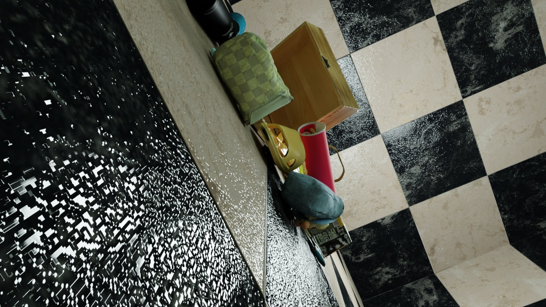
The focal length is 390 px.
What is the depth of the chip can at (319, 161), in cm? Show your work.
Opposite edges: (321, 122), (332, 191)
True size across the view: about 18.1 cm
Size in the image = sqrt((332 - 321)^2 + (191 - 122)^2) = 70 px
Depth = focal length * true size / size in the image = 390 * 18.1 / 70 = 100.8 cm
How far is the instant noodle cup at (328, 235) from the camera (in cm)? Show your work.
Opposite edges: (312, 239), (344, 224)
True size across the view: about 12.1 cm
Size in the image = sqrt((344 - 312)^2 + (239 - 224)^2) = 35 px
Depth = focal length * true size / size in the image = 390 * 12.1 / 35 = 134.8 cm
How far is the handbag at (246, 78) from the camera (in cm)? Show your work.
Opposite edges: (231, 38), (271, 113)
True size across the view: about 16.8 cm
Size in the image = sqrt((271 - 231)^2 + (113 - 38)^2) = 85 px
Depth = focal length * true size / size in the image = 390 * 16.8 / 85 = 77.1 cm
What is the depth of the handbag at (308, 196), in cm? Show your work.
Opposite edges: (287, 175), (335, 219)
True size across the view: about 15.6 cm
Size in the image = sqrt((335 - 287)^2 + (219 - 175)^2) = 65 px
Depth = focal length * true size / size in the image = 390 * 15.6 / 65 = 93.6 cm
